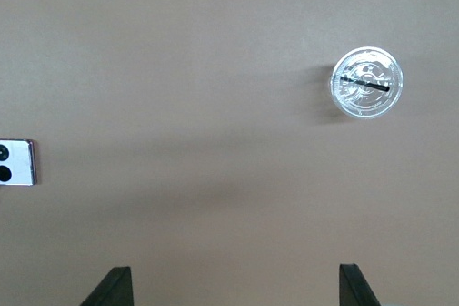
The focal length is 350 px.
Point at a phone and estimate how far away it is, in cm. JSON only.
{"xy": [12, 155], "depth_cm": 65.1}
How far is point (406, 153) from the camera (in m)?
0.64
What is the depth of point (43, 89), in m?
0.64
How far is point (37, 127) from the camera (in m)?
0.66
